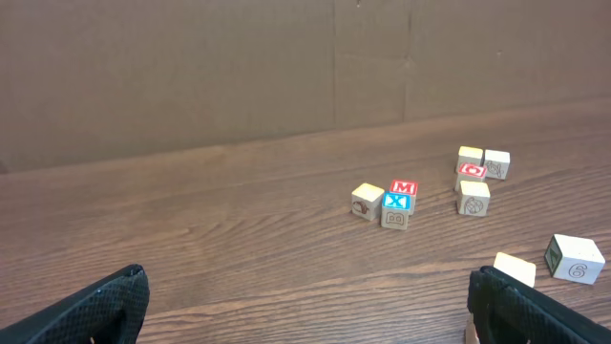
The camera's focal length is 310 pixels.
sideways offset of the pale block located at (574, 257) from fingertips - Right: 23.8 cm
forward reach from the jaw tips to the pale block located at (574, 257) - 14.1 cm
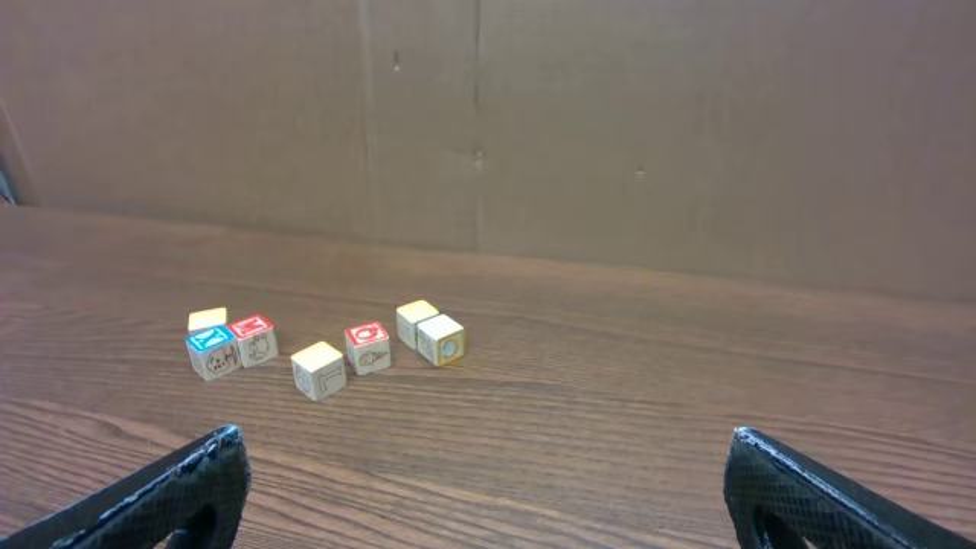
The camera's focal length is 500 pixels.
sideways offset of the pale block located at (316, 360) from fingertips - Left: 13.2 cm
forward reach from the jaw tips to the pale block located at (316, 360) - 24.9 cm
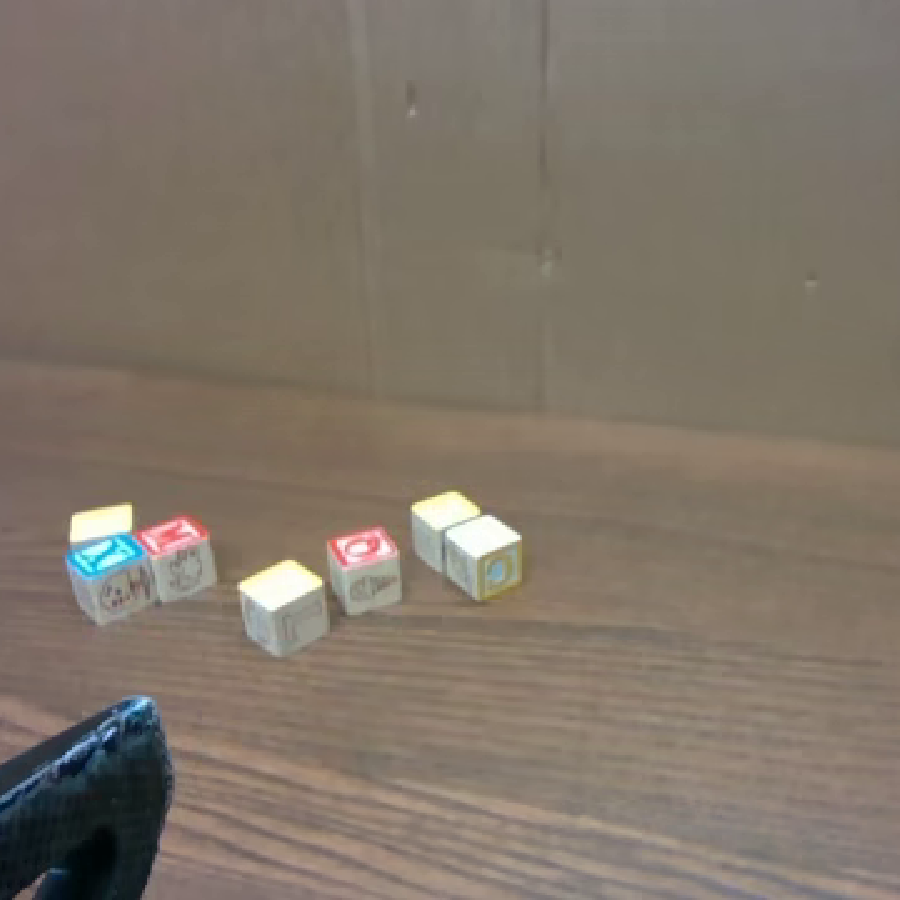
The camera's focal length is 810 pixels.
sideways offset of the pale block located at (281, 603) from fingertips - Left: 12.9 cm
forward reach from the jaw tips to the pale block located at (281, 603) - 24.0 cm
